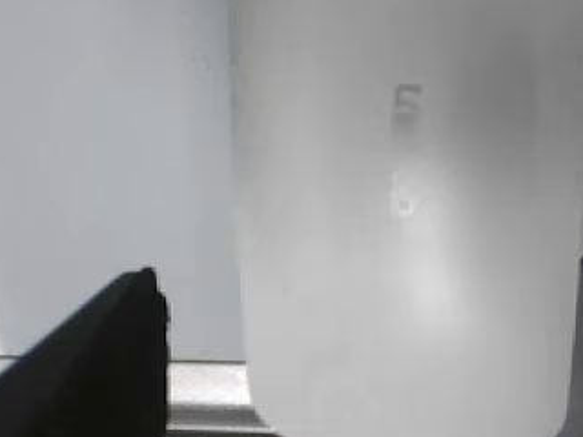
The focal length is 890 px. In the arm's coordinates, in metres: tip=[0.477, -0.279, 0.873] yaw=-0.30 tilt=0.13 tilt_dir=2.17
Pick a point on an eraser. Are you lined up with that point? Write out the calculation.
Eraser: pixel (409, 99)
Spot straight below the gripper: (411, 212)
Error right in the image ≈ -0.001 m
Error up in the image ≈ 0.021 m
Image right, in the arm's axes = (cos(yaw), sin(yaw)) = (cos(-0.30), sin(-0.30)) = (0.955, -0.296)
Image up, in the arm's axes = (-sin(yaw), cos(yaw)) = (0.296, 0.955)
Move = error right × image right + error up × image up = -0.001 × (0.955, -0.296) + 0.021 × (0.296, 0.955) = (0.005, 0.020) m
Goal = tip + move = (0.477, -0.279) + (0.005, 0.020) = (0.482, -0.259) m
Length of the move = √(0.005² + 0.020²) = 0.021 m
Lined up (within 0.02 m)? 0.021 ≥ 0.02, so no
